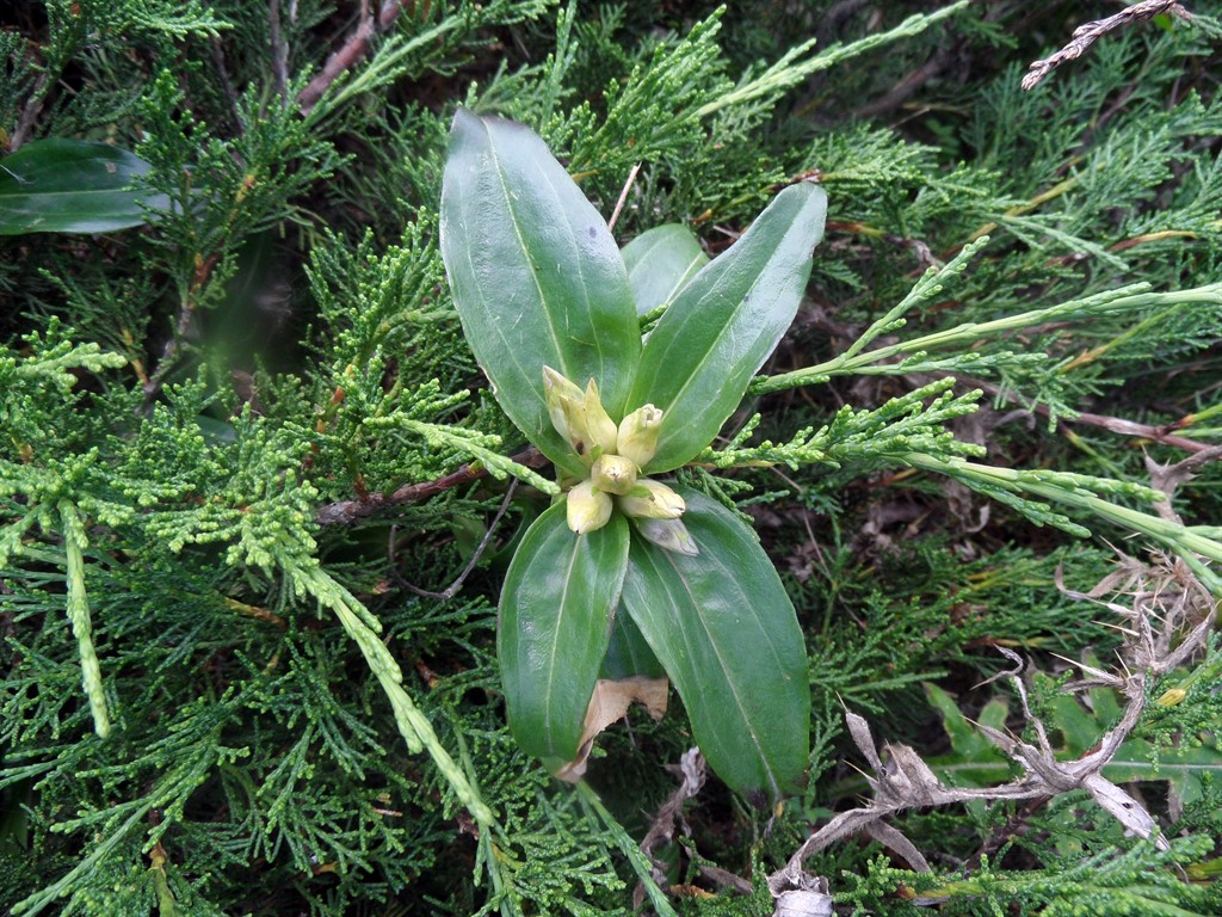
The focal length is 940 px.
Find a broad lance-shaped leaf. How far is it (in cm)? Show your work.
Pixel: (532, 274)
Endpoints: (460, 109), (580, 472)
Apparent size = √((580 - 460)² + (472 - 109)²) = 382 px
True size ≈ 8.1 cm
Depth = focal length · true size / apparent size = 940 · 8.1 / 382 = 19.9 cm
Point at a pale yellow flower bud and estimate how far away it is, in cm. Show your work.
Pixel: (565, 406)
Endpoints: (548, 365), (579, 454)
Apparent size = √((579 - 548)² + (454 - 365)²) = 94 px
True size ≈ 1.9 cm
Depth = focal length · true size / apparent size = 940 · 1.9 / 94 = 19.0 cm
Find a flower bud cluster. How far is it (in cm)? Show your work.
Pixel: (613, 465)
Endpoints: (550, 367), (682, 553)
Apparent size = √((682 - 550)² + (553 - 367)²) = 228 px
True size ≈ 4.6 cm
Depth = focal length · true size / apparent size = 940 · 4.6 / 228 = 19.0 cm
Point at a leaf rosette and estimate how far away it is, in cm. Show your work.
Pixel: (612, 457)
Endpoints: (519, 124), (745, 795)
Apparent size = √((745 - 519)² + (795 - 124)²) = 708 px
True size ≈ 15.0 cm
Depth = focal length · true size / apparent size = 940 · 15.0 / 708 = 19.9 cm
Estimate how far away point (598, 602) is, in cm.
18.8
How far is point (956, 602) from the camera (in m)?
0.277
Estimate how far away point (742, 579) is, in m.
0.200
